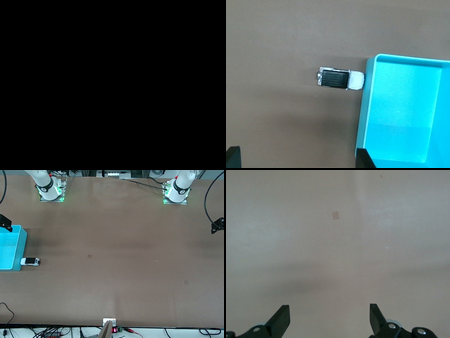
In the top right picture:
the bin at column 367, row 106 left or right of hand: right
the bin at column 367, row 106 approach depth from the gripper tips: 0.310 meters
